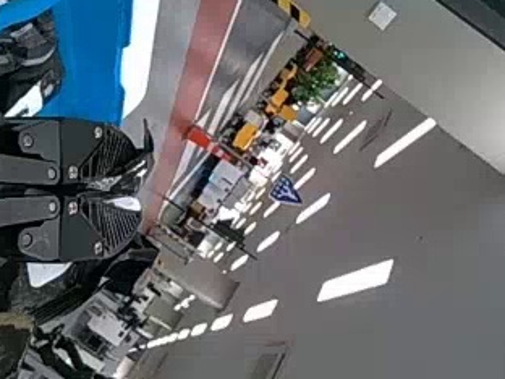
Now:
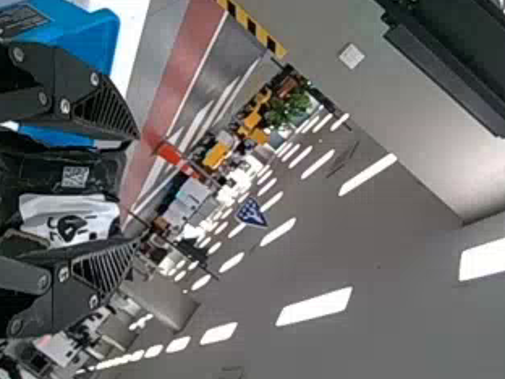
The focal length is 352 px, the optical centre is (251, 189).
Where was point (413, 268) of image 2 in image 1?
[459, 236]
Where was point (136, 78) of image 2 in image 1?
[158, 64]
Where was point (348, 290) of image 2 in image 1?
[390, 263]
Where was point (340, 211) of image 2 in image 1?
[377, 183]
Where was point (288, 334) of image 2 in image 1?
[331, 309]
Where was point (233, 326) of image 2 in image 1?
[274, 303]
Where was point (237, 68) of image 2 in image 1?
[260, 45]
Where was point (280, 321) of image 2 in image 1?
[322, 296]
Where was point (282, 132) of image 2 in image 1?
[311, 107]
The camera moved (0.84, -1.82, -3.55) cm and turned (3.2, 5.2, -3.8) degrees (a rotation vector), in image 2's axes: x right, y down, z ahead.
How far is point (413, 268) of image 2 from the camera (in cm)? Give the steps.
Same point in image 1: (459, 236)
Lens distortion: small
Without the rotation = (459, 236) rotated by (-3.2, -5.2, 3.8) degrees = (416, 266)
Shift in x = 416 - 413 = 3 px, too small to triangulate
Depth ≈ 278.8 cm
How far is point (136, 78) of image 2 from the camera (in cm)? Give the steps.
Same point in image 1: (158, 64)
Lens distortion: small
Without the rotation = (158, 64) rotated by (-3.2, -5.2, 3.8) degrees = (133, 76)
Shift in x = 133 - 136 = -3 px, too small to triangulate
Depth ≈ 277.6 cm
